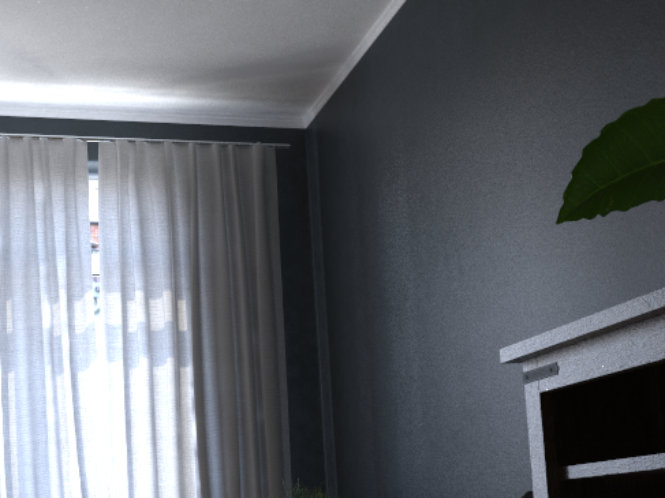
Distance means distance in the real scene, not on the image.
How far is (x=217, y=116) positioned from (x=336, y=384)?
1629 mm

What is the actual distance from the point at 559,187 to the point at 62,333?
3114mm

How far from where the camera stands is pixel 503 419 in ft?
14.0

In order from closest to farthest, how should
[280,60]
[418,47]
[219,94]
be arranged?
1. [418,47]
2. [280,60]
3. [219,94]

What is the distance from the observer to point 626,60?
3.50 metres

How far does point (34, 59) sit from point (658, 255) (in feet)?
11.8

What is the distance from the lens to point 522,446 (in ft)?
13.5

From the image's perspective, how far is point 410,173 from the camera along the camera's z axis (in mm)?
5249

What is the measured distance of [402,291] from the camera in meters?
5.34

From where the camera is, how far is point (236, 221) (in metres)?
6.46

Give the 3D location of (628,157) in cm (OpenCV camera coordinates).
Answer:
(27, -8, 111)

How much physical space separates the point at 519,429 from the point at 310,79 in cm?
276

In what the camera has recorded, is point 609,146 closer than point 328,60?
Yes

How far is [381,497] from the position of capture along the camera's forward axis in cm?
559

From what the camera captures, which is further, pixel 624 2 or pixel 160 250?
pixel 160 250

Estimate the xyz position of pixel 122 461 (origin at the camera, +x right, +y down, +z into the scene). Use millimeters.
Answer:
(-1048, 1064, 6041)

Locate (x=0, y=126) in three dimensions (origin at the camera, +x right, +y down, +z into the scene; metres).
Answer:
(-1.71, -0.63, 6.46)

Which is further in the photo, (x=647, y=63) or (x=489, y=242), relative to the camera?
(x=489, y=242)

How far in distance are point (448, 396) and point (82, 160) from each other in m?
2.55

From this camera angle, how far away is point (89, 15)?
5.45 meters

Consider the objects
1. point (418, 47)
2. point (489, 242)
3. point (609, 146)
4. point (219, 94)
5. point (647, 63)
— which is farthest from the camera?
point (219, 94)

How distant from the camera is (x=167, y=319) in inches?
247

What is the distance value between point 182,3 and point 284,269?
1.80 m
